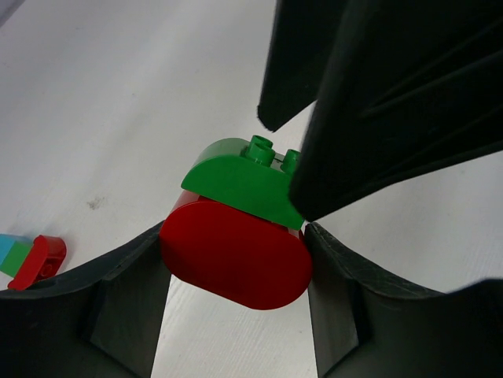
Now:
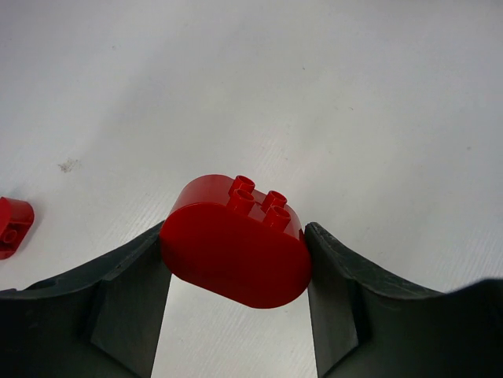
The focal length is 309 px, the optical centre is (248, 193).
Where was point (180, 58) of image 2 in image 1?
[193, 102]
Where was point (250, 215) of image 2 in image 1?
moved
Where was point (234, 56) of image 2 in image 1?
[242, 97]
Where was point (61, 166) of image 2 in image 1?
[90, 204]
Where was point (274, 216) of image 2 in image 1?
moved
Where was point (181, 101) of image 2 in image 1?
[195, 141]
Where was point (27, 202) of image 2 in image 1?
[60, 238]
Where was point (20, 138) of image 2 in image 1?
[52, 179]
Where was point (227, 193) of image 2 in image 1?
moved
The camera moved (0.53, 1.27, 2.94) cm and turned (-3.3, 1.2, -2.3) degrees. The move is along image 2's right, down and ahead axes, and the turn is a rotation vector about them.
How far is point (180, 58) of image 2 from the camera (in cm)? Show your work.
Match in image 1: (193, 102)
Lens distortion: small
Corrected for the turn = (193, 102) rotated by (3.3, -1.2, 2.3) degrees = (189, 80)
Parallax in y = 80 - 58 = 22 px
Pixels from centre = 80 - 193 = -113 px
Depth = (focal length * move down - pixels from centre * move ahead) / parallax = (309 * 1.27 - (-113) * 2.94) / 22 = (392.43 - (-332.22)) / 22 = 724.65 / 22 = 32.9 cm
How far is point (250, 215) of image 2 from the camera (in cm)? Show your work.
Match in image 1: it moved, so can't triangulate
Estimated depth ≈ 11.6 cm
